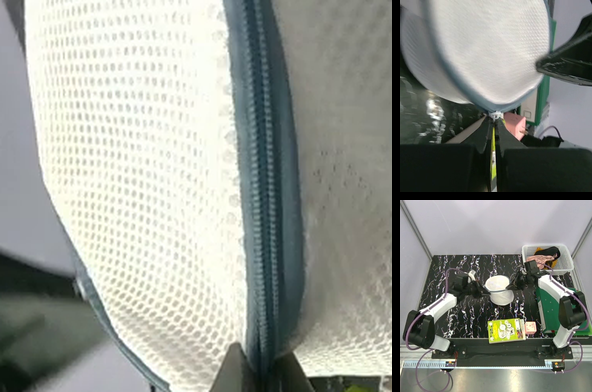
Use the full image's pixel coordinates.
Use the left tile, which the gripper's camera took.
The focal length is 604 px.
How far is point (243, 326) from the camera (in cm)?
12.4
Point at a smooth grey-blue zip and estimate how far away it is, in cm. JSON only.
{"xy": [263, 129], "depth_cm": 10.4}
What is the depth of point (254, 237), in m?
0.112
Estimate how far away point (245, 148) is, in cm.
10.6
